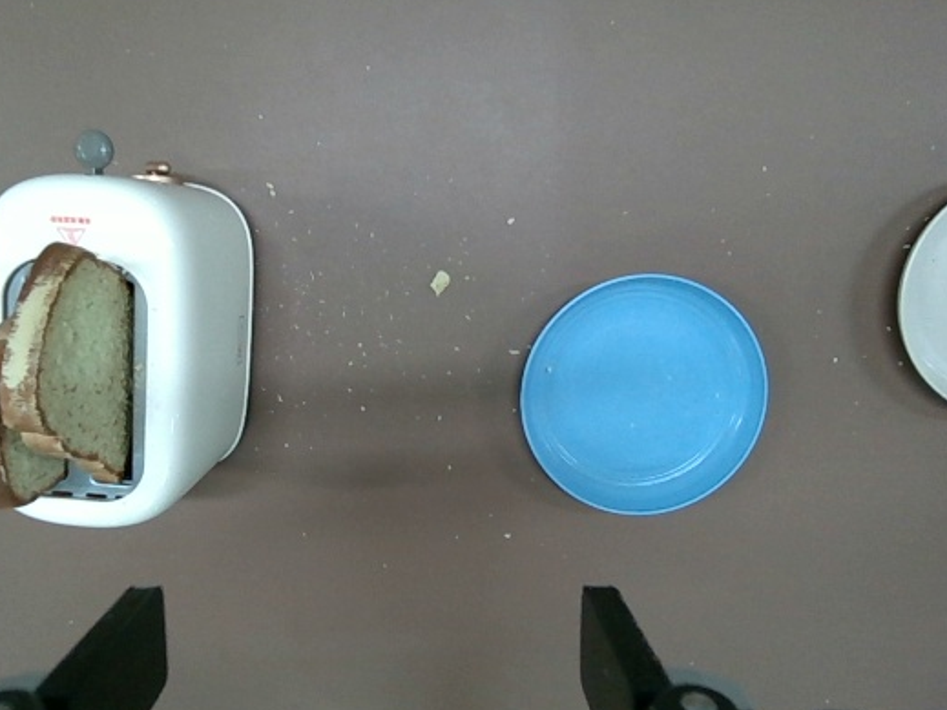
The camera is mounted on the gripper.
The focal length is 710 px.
> Before grasping, the arm should get the toaster into the image centre. Should the camera yaw left or right?
left
> Is the toaster lost if only the right half of the frame is kept?
yes
